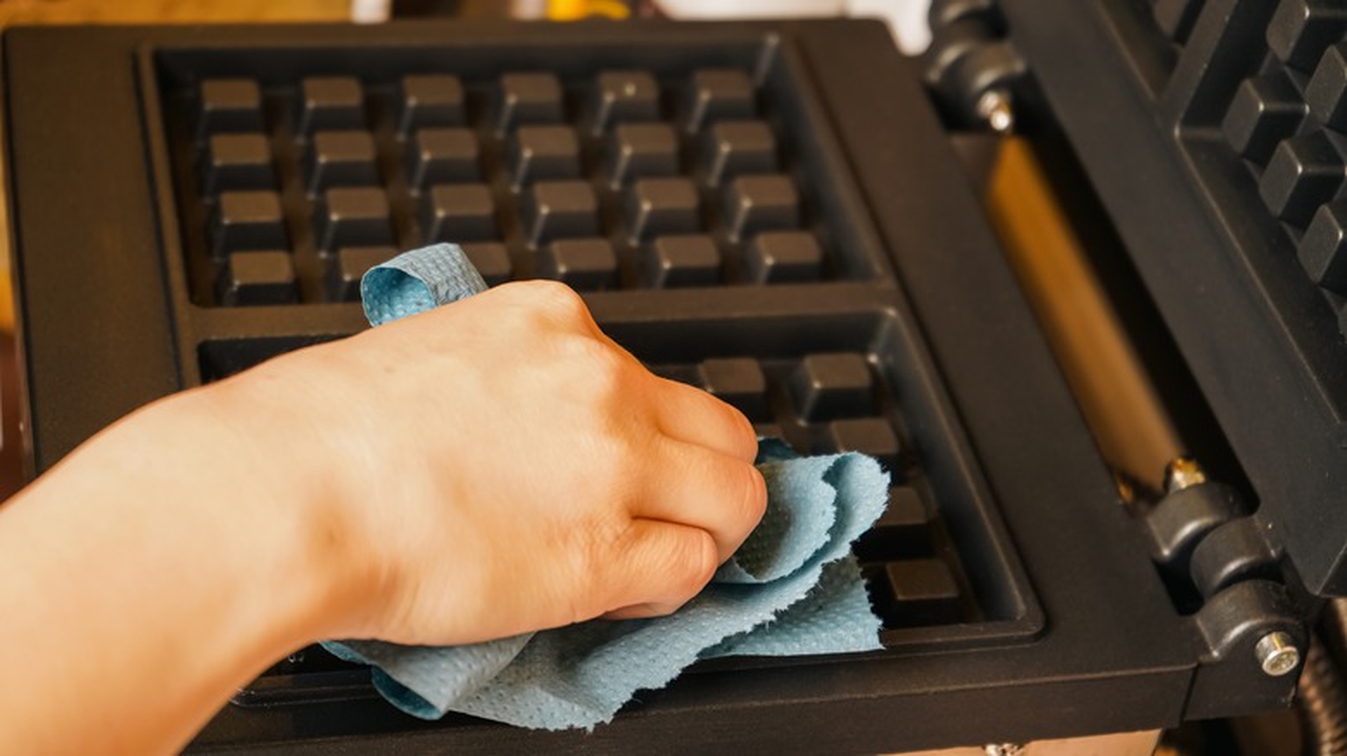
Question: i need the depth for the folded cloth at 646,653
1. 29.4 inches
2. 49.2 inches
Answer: 1.

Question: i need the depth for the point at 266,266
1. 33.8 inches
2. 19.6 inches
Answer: 1.

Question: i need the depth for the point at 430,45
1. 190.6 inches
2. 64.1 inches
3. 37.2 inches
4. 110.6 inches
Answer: 3.

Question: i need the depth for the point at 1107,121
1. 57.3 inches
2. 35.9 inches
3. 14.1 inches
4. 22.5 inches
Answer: 2.

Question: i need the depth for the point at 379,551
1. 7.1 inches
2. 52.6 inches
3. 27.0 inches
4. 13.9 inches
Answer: 3.

